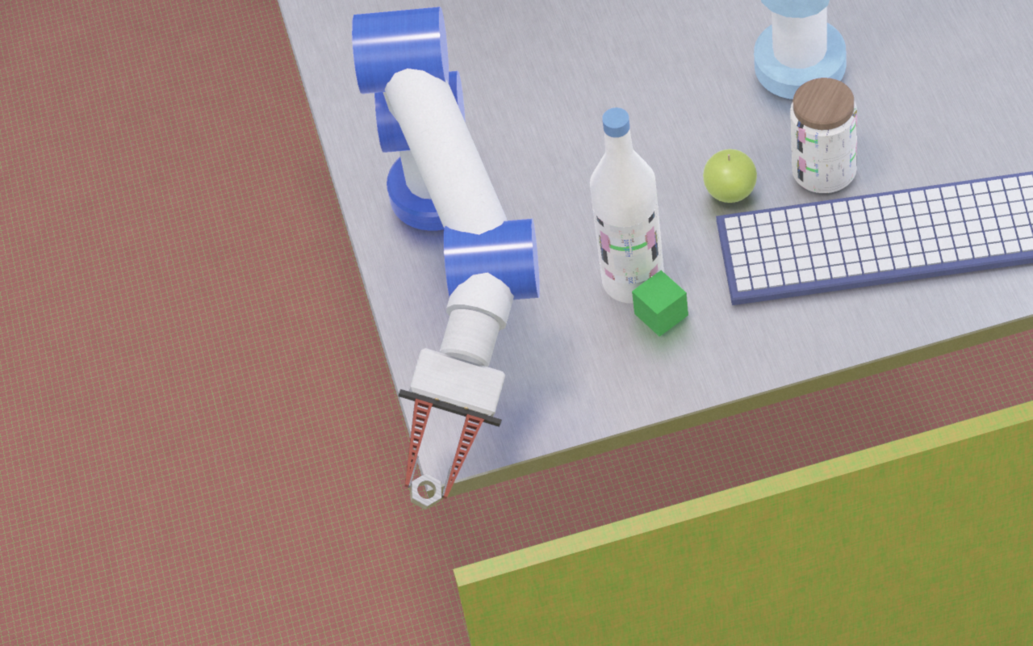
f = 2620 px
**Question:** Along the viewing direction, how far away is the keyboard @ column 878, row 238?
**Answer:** 3.15 m

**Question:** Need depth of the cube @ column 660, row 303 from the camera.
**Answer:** 3.09 m

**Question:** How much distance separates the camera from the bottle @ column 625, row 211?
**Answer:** 3.01 m

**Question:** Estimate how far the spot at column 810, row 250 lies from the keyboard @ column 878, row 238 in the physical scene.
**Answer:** 0.08 m

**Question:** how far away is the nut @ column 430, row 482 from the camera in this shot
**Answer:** 2.86 m

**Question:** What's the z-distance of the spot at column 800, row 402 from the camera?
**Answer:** 3.91 m

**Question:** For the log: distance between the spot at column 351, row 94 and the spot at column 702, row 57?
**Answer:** 0.46 m

